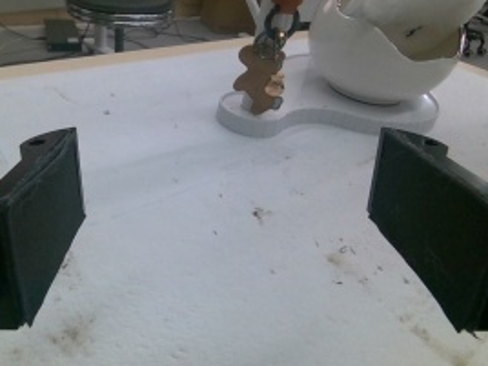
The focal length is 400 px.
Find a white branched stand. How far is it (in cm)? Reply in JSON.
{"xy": [315, 106], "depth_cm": 35.8}
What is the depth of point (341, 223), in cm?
24.9
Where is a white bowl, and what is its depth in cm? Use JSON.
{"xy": [368, 71], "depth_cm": 34.5}
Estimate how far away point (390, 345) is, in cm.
18.1
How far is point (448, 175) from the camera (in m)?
0.078
